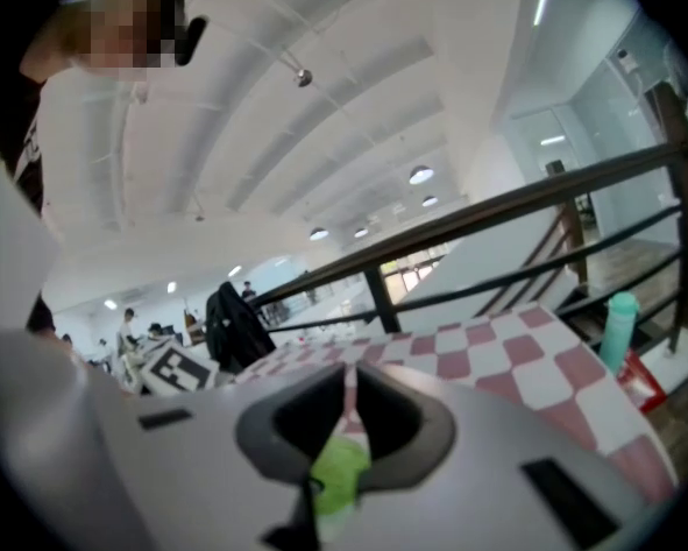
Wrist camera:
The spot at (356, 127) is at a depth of 10.7 feet.
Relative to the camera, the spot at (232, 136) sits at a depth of 7.7 feet.
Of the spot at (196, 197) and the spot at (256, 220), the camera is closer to the spot at (196, 197).
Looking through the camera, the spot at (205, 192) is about 10.9 feet away.
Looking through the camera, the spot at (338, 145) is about 12.2 feet away.
